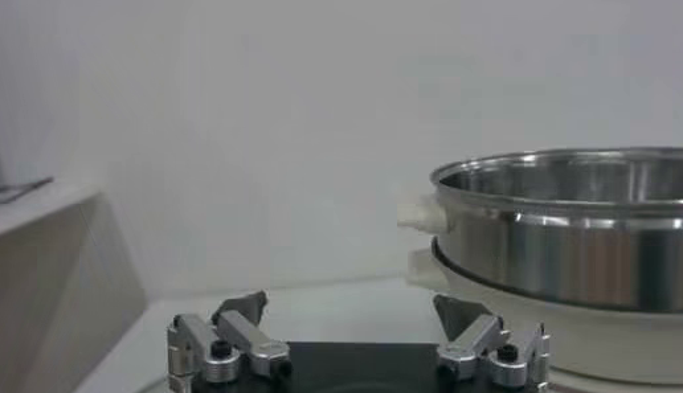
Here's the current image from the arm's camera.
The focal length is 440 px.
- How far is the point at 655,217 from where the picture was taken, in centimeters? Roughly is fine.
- 28cm
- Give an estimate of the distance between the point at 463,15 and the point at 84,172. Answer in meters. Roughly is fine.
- 0.66m
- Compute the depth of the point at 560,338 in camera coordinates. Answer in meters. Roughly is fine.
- 0.32m
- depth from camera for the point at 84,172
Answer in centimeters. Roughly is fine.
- 71cm
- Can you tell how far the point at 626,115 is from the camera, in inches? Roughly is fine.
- 28in
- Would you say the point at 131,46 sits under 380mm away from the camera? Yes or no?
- no
